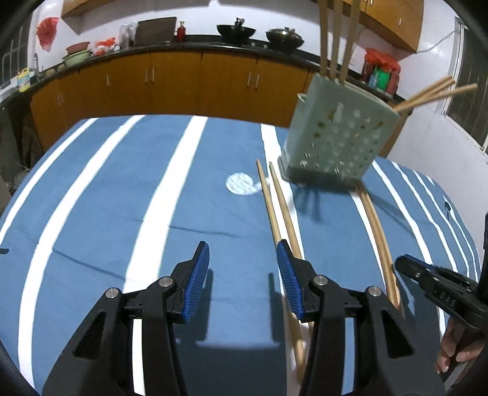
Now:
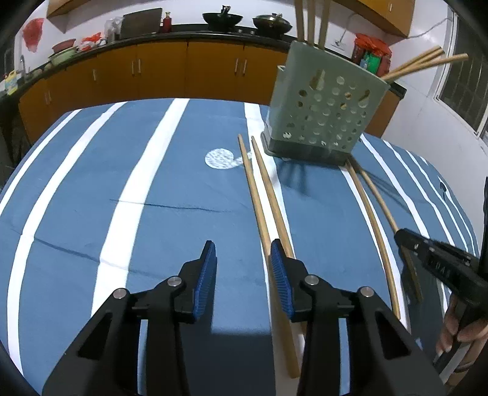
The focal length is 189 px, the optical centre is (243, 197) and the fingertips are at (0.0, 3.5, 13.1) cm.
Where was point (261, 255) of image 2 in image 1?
[279, 278]
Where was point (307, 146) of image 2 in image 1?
[322, 173]
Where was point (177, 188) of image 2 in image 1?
[200, 212]
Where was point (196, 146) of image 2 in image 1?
[216, 169]
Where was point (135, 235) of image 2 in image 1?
[161, 258]
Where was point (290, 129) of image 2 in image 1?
[306, 157]
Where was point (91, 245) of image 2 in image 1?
[116, 263]
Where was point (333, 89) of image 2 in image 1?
[349, 121]
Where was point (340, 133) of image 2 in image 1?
[353, 161]
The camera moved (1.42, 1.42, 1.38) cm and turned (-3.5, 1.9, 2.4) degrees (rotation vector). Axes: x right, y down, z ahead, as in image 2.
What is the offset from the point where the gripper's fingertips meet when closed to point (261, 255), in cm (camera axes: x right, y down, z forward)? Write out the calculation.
In image 1: (279, 278)
Lens distortion: too large to triangulate
Depth by eye ~ 14.3 cm
Right of the camera ~ 1.5 cm
Down from the camera ~ 4.6 cm
Offset = (right, down, depth) - fingertips = (1.5, 4.6, 14.3) - (0.0, 3.5, 13.1) = (1.5, 1.1, 1.2) cm
Between the fingers? maybe
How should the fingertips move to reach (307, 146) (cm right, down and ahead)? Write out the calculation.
In image 1: (322, 173)
Lens distortion: too large to triangulate
Depth by eye ~ 22.7 cm
Right of the camera ~ 8.3 cm
Down from the camera ~ -6.5 cm
Offset = (right, down, depth) - fingertips = (8.3, -6.5, 22.7) - (0.0, 3.5, 13.1) = (8.3, -10.0, 9.6) cm
Between the fingers? no
